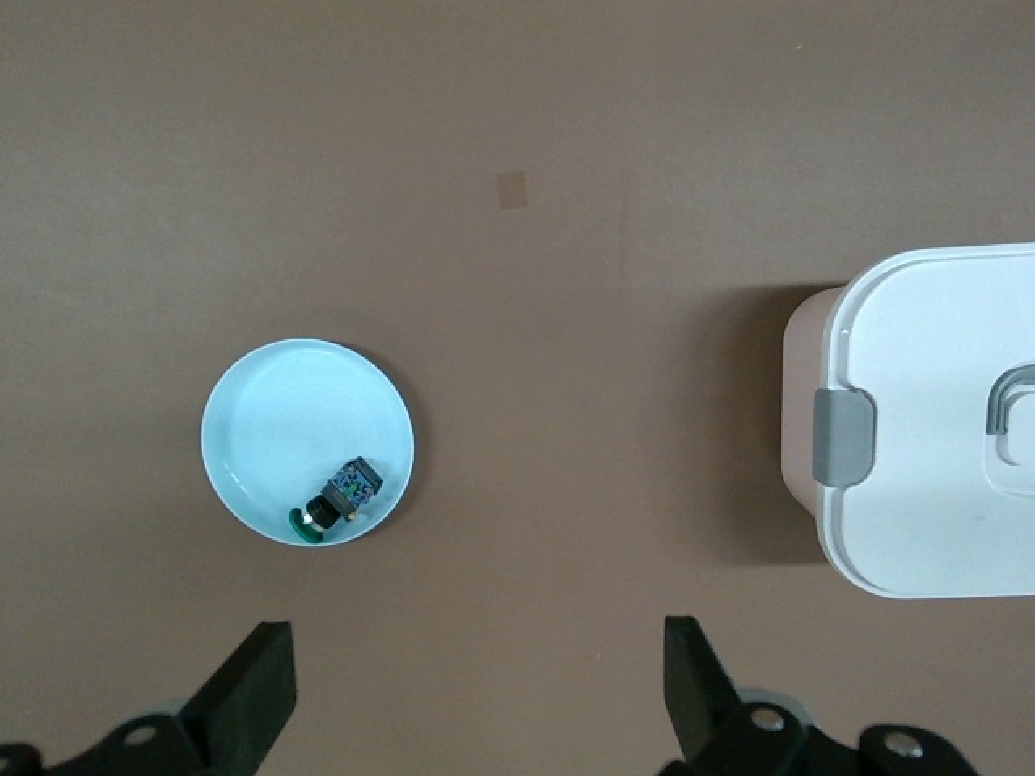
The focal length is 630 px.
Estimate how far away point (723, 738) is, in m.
0.101
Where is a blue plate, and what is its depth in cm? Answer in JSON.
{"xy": [261, 422], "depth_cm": 55.6}
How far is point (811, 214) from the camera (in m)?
0.533
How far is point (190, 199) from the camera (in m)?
0.531
